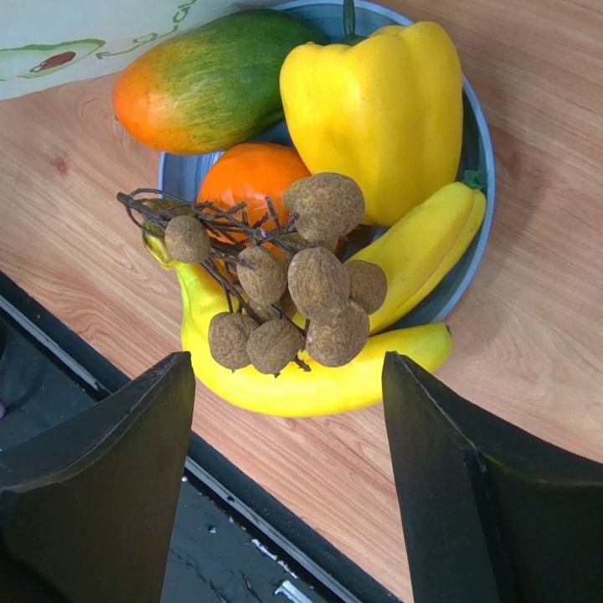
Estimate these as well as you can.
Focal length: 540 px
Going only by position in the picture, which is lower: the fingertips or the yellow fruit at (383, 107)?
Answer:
The fingertips
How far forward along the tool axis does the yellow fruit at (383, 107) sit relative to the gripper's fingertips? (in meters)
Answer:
0.117 m
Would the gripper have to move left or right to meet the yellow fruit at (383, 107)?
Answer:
Right
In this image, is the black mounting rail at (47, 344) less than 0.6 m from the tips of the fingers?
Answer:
Yes
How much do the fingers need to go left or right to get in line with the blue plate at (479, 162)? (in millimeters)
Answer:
Right by 94 mm
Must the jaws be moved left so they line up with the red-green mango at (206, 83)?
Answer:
Yes
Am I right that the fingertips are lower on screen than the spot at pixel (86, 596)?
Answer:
No
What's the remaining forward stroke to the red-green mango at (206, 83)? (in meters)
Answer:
0.169 m
